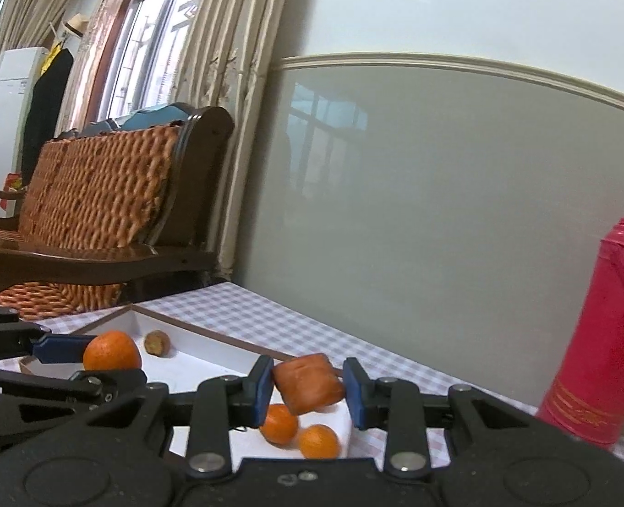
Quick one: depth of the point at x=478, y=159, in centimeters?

52.8

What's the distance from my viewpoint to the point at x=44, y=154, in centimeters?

140.0

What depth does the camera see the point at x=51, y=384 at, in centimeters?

10.9

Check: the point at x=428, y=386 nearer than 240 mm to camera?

No.

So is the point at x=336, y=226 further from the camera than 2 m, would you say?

No.

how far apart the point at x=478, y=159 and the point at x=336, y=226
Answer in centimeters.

30.8

